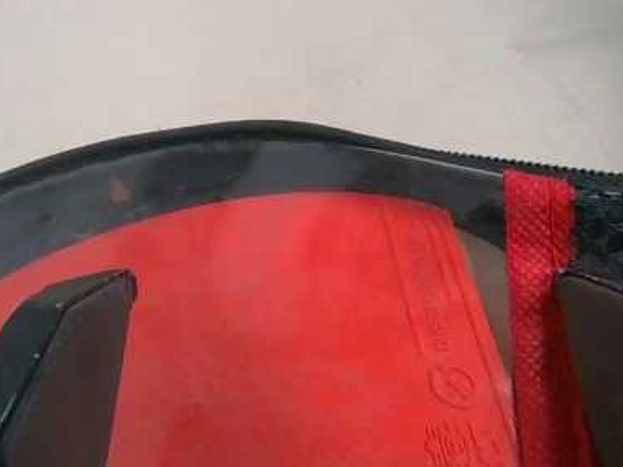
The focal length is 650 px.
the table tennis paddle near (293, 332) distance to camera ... 11.8 cm
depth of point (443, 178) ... 12.8 cm
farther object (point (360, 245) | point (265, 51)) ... Point (265, 51)
